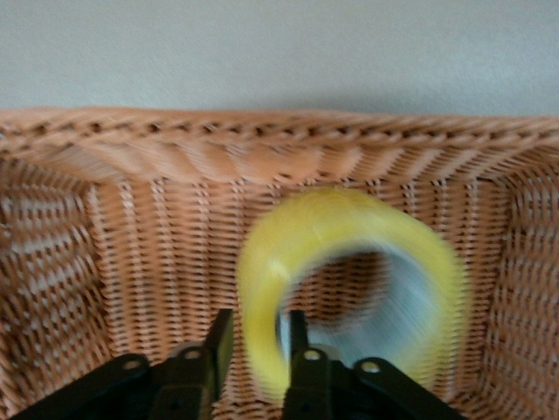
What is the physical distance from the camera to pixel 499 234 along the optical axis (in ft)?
0.766

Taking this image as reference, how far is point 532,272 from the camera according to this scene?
0.723 feet

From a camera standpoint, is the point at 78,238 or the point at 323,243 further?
the point at 78,238

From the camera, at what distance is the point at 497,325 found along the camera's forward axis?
0.806 feet

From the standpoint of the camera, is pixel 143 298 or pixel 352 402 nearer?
pixel 352 402

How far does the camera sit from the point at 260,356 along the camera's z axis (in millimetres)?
154

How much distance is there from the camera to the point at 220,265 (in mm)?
224

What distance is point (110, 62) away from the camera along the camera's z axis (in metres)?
0.193

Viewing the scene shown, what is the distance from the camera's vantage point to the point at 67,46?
0.189 m

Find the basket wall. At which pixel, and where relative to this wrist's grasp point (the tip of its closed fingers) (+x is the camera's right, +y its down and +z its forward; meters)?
[262,140], offset (0.001, -0.095, -0.012)

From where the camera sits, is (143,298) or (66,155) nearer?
(66,155)

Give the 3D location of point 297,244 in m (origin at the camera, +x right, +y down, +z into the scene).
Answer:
(0.007, 0.014, 0.157)

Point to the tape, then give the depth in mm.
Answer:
(262, 290), 155 mm

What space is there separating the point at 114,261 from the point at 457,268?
23.2cm

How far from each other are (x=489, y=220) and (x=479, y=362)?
0.114 m

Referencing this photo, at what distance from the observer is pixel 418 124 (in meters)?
0.155

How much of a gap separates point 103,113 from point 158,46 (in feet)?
0.238

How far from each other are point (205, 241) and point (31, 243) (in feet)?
0.308

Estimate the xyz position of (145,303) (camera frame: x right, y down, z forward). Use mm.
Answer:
(-92, 60, 226)
